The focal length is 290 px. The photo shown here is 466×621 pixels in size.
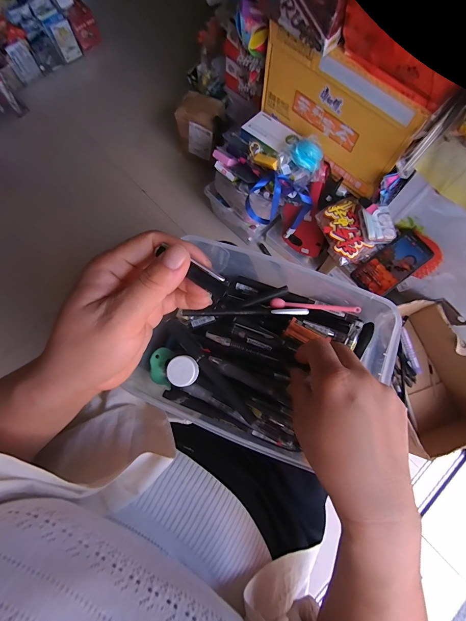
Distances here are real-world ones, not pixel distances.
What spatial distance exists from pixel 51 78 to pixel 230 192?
0.884 metres

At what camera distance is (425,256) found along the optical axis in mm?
593

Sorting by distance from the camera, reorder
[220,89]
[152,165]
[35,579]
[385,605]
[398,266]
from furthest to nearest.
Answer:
[152,165] > [220,89] > [398,266] > [385,605] > [35,579]

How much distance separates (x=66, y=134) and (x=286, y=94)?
0.984m

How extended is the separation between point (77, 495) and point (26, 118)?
1.270 metres

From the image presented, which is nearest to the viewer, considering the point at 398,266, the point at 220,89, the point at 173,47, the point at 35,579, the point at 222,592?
the point at 35,579

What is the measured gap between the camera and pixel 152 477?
23.8 centimetres

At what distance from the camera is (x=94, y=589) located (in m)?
0.150

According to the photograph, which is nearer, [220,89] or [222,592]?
[222,592]

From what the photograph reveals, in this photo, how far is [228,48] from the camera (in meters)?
0.661

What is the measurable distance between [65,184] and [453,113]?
134.2 centimetres

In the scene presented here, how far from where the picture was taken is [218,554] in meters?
0.237

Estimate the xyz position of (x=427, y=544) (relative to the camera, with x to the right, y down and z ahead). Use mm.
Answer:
(468, 564, 691)

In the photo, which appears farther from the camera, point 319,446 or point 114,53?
point 114,53

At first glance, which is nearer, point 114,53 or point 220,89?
point 220,89

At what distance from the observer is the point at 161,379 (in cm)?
31.0

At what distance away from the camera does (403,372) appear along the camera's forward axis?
75.2 cm

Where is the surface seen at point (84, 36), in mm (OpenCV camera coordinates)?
(-531, -983, 1029)

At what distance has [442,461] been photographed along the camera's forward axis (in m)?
0.709

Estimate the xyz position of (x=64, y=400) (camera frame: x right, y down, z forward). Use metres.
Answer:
(-0.111, 0.060, 0.190)

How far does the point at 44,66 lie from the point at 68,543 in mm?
1424

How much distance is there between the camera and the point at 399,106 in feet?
1.529

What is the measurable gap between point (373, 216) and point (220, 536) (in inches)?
23.93
